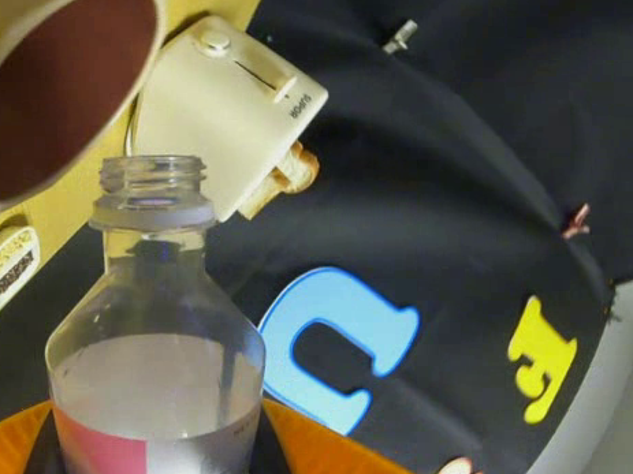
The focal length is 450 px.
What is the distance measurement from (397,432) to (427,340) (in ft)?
0.731

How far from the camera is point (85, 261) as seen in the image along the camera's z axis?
0.639m

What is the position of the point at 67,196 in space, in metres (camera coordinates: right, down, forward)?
(-0.275, -0.053, 0.443)

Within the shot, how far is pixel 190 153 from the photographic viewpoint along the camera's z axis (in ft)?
1.441

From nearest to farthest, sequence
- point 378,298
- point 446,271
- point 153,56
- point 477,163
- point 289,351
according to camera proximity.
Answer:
1. point 153,56
2. point 289,351
3. point 378,298
4. point 446,271
5. point 477,163

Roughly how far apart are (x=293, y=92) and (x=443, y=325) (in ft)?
2.376

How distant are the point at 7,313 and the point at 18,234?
0.350 metres

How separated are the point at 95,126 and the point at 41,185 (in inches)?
1.11

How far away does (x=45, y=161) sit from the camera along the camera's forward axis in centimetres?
10.4

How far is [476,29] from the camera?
970 millimetres

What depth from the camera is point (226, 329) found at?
0.107 metres

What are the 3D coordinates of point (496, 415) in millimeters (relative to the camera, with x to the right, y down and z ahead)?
(485, 489, 969)

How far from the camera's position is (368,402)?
81.1 centimetres

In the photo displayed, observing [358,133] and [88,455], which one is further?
[358,133]

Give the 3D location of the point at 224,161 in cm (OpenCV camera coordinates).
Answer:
(-8.7, -8.4, 42.4)

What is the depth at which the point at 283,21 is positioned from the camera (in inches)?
40.56

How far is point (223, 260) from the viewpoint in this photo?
29.99 inches

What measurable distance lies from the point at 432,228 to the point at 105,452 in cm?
98.2

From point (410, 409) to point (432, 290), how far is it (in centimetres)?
28.8

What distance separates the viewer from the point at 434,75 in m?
1.107

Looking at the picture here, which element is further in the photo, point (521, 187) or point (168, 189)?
point (521, 187)

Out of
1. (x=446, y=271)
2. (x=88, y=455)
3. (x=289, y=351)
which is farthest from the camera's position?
(x=446, y=271)
